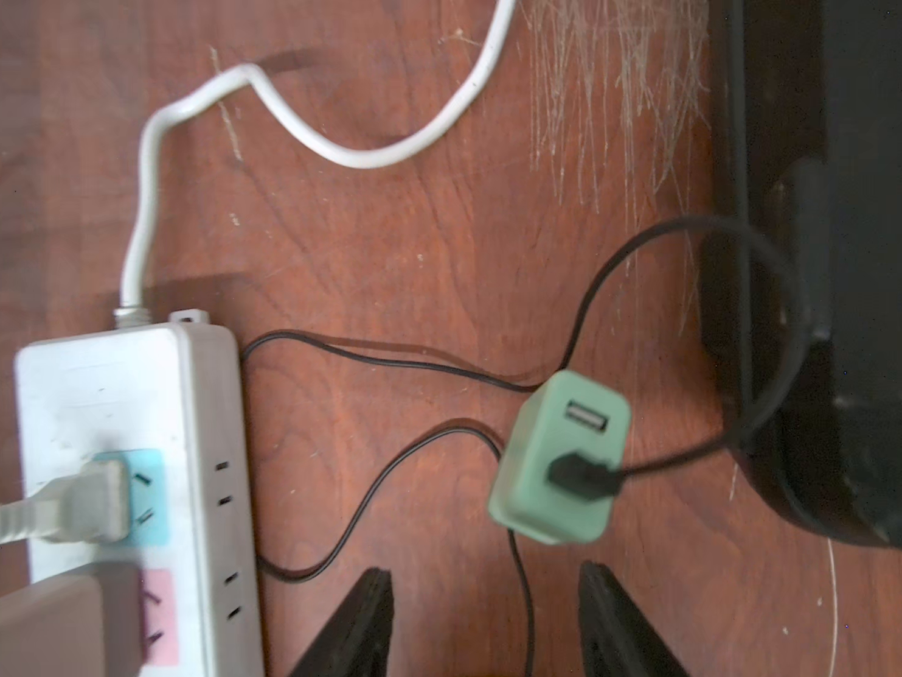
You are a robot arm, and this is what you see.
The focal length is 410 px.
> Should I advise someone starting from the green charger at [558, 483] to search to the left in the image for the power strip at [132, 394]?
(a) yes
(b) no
a
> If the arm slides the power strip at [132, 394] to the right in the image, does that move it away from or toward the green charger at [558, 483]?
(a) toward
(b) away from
a
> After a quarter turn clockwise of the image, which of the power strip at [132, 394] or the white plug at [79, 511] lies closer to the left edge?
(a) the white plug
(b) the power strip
a
